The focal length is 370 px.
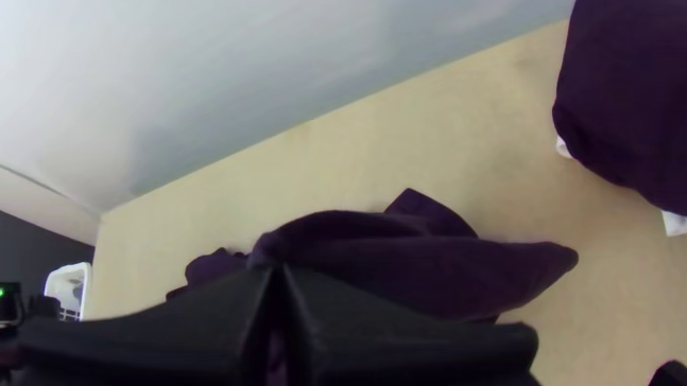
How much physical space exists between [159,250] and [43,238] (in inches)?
50.38

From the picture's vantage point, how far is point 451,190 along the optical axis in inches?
13.82

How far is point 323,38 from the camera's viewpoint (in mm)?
511

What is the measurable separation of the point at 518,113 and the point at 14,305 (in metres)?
0.625

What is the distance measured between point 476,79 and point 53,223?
64.53 inches

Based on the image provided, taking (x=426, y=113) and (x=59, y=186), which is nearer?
(x=426, y=113)

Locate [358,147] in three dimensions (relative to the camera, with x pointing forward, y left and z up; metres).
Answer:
(0.428, -0.018, 0.053)

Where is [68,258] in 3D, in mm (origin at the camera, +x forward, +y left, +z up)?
(1363, 1293, -337)

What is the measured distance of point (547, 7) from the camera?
0.445m

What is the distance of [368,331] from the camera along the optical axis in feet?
0.167

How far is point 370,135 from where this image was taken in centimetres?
42.6

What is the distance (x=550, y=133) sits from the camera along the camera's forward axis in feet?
1.029

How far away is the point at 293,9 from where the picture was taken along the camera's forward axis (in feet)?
1.501

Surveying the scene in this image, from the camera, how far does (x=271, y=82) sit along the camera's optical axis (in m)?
0.587

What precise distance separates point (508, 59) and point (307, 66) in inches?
12.61

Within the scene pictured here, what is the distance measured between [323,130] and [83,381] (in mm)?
446

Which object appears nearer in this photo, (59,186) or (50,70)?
(50,70)

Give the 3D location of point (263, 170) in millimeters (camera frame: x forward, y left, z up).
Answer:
(497, 110, 32)

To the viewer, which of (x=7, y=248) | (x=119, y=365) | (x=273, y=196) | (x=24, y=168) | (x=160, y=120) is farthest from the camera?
(x=7, y=248)

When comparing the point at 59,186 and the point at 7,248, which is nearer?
the point at 59,186

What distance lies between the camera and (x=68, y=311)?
85.9cm

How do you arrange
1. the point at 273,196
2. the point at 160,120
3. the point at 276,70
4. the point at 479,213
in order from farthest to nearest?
1. the point at 160,120
2. the point at 276,70
3. the point at 273,196
4. the point at 479,213

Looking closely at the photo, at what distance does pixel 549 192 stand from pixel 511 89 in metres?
0.119
